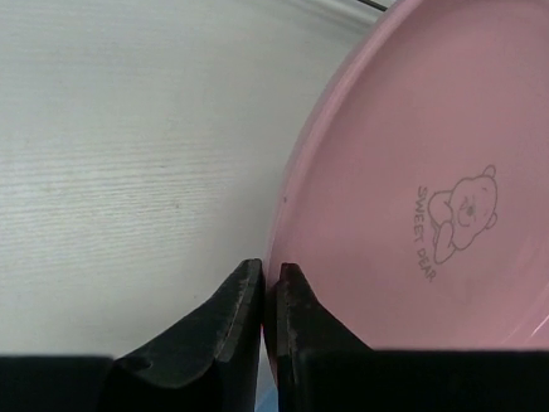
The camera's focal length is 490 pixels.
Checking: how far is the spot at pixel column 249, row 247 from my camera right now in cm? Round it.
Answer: 32 cm, roughly.
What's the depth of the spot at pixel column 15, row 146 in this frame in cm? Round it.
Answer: Around 29 cm.
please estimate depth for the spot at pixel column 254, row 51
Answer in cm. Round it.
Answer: The spot at pixel column 254, row 51 sits about 33 cm away.
